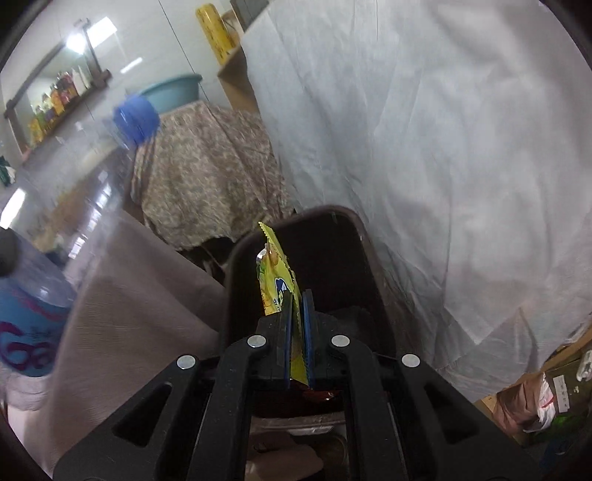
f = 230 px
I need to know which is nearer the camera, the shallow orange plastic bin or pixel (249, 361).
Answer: Can't see any shallow orange plastic bin
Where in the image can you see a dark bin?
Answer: (333, 259)
